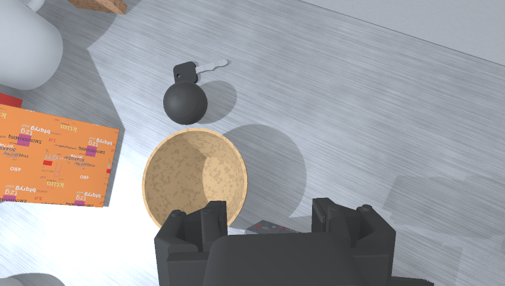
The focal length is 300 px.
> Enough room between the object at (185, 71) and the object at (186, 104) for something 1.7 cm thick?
nope
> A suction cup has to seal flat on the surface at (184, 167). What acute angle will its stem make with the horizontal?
31°
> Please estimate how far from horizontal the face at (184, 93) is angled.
24°
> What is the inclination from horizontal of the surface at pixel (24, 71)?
87°
